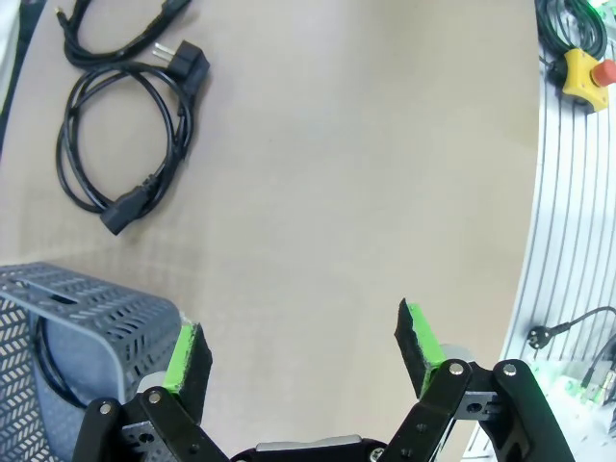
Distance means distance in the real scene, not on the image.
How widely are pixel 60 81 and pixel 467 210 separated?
1.464 ft

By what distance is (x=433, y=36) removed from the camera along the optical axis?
0.279 metres

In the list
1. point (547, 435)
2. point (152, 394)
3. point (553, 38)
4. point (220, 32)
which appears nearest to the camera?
point (547, 435)

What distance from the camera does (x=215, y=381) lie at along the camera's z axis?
0.309 meters

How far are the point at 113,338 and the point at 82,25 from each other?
1.149 feet

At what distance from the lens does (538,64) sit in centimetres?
27.8

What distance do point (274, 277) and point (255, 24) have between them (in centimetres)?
23.6

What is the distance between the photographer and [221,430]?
1.025 ft

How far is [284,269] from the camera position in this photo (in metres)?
0.299

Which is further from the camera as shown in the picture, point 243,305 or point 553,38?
point 553,38

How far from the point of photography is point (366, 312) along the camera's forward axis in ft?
0.983

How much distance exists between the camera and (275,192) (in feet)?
0.965

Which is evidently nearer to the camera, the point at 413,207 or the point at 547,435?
the point at 547,435

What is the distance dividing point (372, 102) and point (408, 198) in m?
0.090

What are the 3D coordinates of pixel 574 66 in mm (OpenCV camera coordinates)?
(393, -252, 366)

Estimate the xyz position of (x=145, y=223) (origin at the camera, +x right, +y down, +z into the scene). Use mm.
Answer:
(-152, -12, 299)

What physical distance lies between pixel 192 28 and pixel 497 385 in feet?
1.179

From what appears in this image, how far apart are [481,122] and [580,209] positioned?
30.3cm

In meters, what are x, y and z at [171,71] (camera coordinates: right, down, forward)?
(-0.118, -0.141, 0.259)

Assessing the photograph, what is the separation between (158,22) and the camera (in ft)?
0.876

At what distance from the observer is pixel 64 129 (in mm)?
276

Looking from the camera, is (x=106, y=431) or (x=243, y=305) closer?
(x=106, y=431)

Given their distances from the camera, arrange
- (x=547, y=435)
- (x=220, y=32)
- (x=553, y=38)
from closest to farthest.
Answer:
1. (x=547, y=435)
2. (x=220, y=32)
3. (x=553, y=38)
